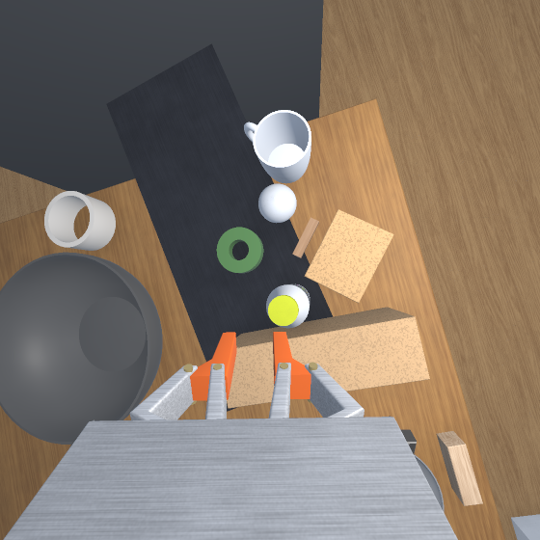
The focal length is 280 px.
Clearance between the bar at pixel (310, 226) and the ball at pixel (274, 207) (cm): 2.6
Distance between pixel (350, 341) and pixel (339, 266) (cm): 11.3
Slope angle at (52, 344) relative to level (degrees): 39
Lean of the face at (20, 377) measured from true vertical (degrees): 18
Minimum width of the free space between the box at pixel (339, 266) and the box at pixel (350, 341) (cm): 1.7
